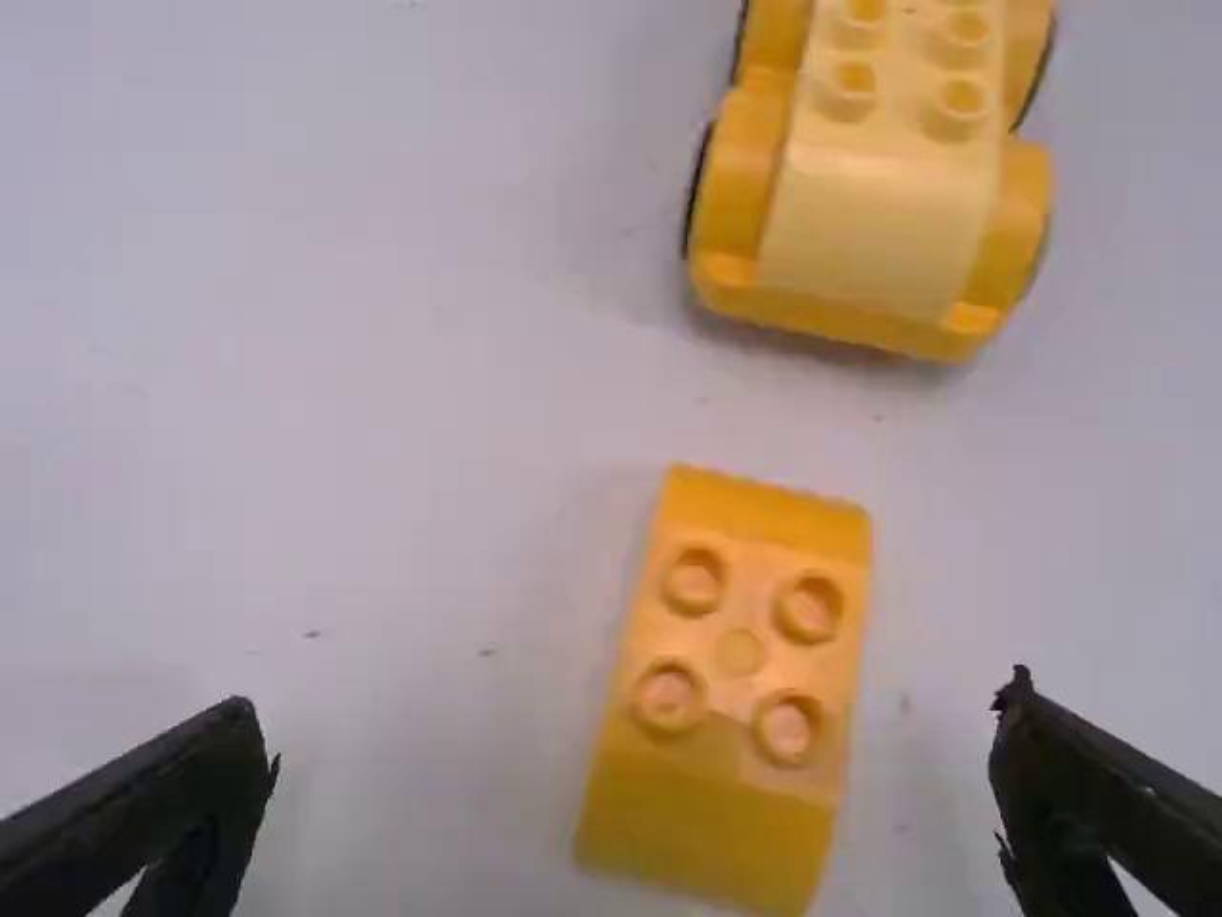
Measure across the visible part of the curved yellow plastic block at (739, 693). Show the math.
Real size: about 3.1 cm
Edge pixels: (618, 664), (850, 720)
Apparent size = sqrt((850 - 618)^2 + (720 - 664)^2) = 239 px
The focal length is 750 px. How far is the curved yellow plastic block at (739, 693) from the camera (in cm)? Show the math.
Depth = focal length * real size / apparent size = 750 * 3.1 / 239 = 9.7 cm
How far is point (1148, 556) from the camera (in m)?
0.128
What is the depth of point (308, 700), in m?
0.117
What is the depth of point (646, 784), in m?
0.095
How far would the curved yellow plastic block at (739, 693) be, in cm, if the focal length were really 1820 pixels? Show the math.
Depth = focal length * real size / apparent size = 1820 * 3.1 / 239 = 23.6 cm
